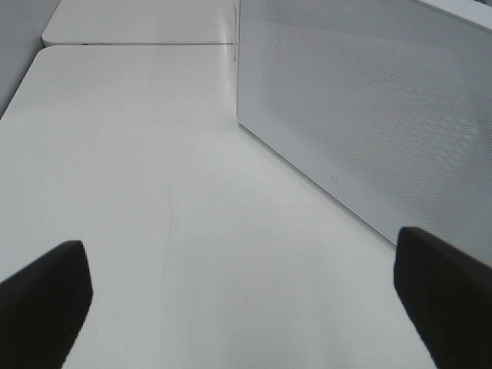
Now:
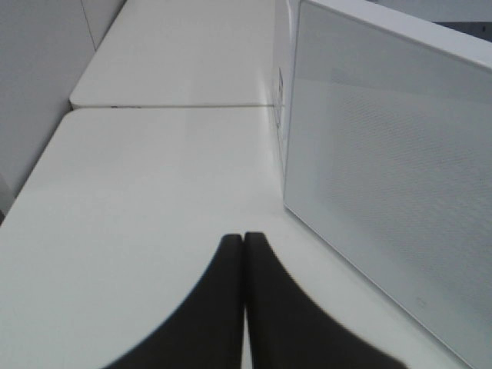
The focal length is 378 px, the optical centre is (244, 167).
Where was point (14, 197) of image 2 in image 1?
[0, 119]
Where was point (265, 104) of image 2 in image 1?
[225, 43]
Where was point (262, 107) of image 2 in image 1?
[222, 45]
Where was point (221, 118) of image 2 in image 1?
[184, 54]
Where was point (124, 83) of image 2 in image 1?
[93, 23]
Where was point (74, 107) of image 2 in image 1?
[47, 44]
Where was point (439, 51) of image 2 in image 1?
out of view
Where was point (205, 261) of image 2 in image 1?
[171, 165]
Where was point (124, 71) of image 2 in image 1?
[92, 12]
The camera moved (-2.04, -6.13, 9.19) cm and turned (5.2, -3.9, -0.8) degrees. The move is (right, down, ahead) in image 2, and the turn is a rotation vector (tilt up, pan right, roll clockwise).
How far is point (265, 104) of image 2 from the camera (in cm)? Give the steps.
Same point in image 1: (225, 43)
Lens distortion: small
Without the rotation = (225, 43) rotated by (-5.2, 3.9, 0.8) degrees = (252, 80)
Disparity in y = 80 - 104 = -24 px
Pixels from centre = 80 - 167 = -87 px
Depth = (focal length · move down - pixels from centre · move ahead) / disparity = (378 · (-6.13) - (-87) · 9.19) / (-24) = (-2317.14 - (-799.53)) / (-24) = -1517.61 / (-24) = 63.2 cm
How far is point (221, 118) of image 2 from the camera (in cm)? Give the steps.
Same point in image 1: (184, 54)
Lens distortion: small
Without the rotation = (184, 54) rotated by (-5.2, 3.9, 0.8) degrees = (212, 91)
Disparity in y = 91 - 118 = -27 px
Pixels from centre = 91 - 167 = -76 px
Depth = (focal length · move down - pixels from centre · move ahead) / disparity = (378 · (-6.13) - (-76) · 9.19) / (-27) = (-2317.14 - (-698.44)) / (-27) = -1618.7 / (-27) = 60.0 cm
